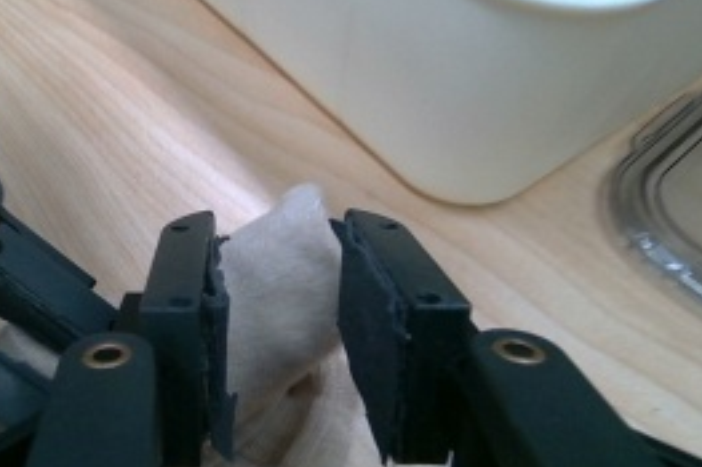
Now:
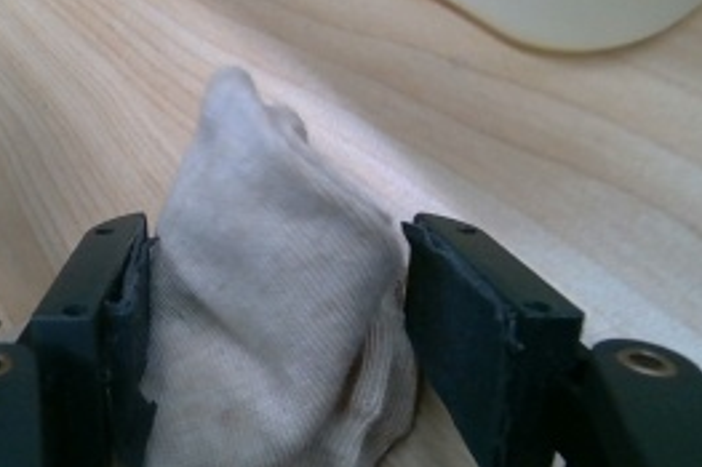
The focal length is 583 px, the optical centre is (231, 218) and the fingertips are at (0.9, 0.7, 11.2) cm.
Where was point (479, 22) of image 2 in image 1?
[388, 167]
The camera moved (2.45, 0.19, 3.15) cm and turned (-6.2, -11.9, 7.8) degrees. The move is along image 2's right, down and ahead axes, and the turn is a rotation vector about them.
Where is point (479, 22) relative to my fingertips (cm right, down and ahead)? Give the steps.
In image 1: (388, 167)
Lens distortion: small
With the camera's turn undone = (388, 167) rotated by (6.2, 11.9, -7.8) degrees = (518, 64)
Disparity in y = 64 − 22 = 42 px
Pixels from centre = 64 − 218 = -154 px
Depth = (focal length × move down − pixels from centre × move ahead) ÷ disparity = (583 × 0.19 − (-154) × 3.15) ÷ 42 = (110.77 − (-485.1)) ÷ 42 = 595.87 ÷ 42 = 14.2 cm
Right of the camera = (x − centre x) × depth ÷ focal length = (479 − 231) × 14.2 ÷ 583 = 6.0 cm
Down from the camera = (y − centre y) × depth ÷ focal length = (22 − 218) × 14.2 ÷ 583 = -4.8 cm
From the fingertips = (right, down, depth) − fingertips = (6.0, -4.8, 14.2) − (0.9, 0.7, 11.2) = (5.1, -5.5, 3.0) cm
Would the fingertips close on that exact spot? no
